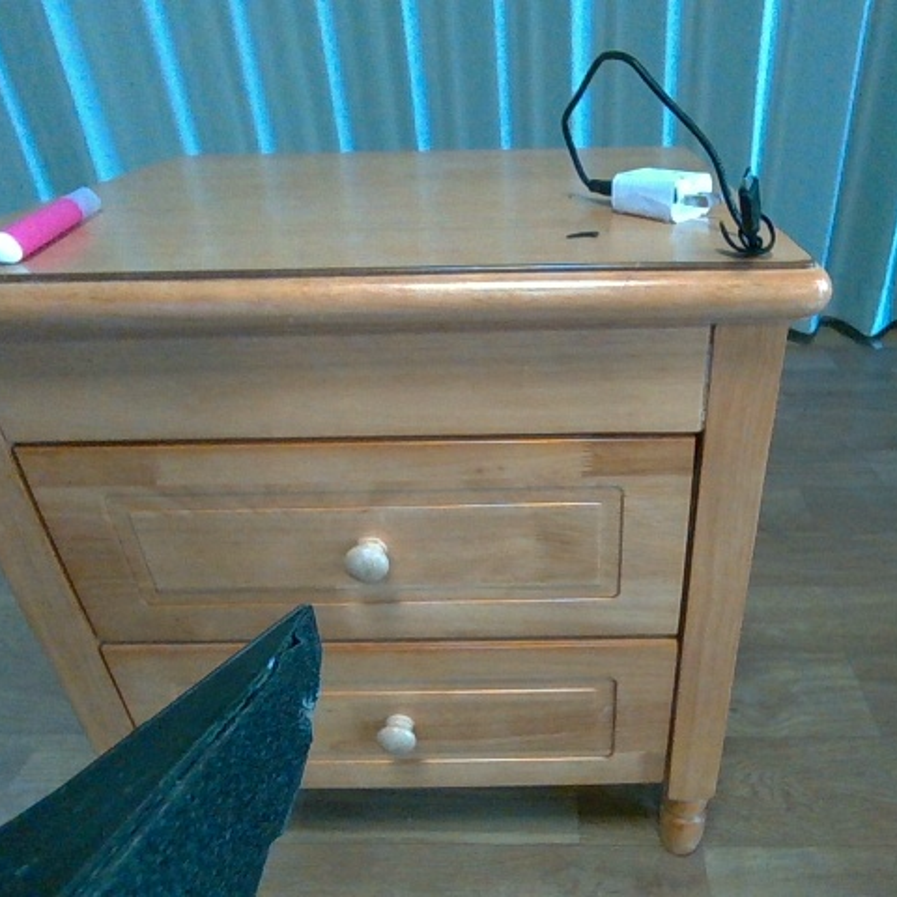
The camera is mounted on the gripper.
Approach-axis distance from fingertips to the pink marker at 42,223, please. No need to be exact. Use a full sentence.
Ignoring sideways offset, the pink marker at 42,223 is ahead of the fingertips along the gripper's pointing direction by 338mm.
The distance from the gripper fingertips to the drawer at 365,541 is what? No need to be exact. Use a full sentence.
The gap between the jaw tips and the drawer at 365,541 is about 356mm.
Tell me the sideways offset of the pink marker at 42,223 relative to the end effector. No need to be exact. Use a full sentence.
Centering the tool tip on the pink marker at 42,223 calls for a sideways translation of 288mm to the left.
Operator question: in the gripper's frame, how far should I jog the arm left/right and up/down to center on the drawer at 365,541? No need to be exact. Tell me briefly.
You'd move 117mm to the left and 190mm down.
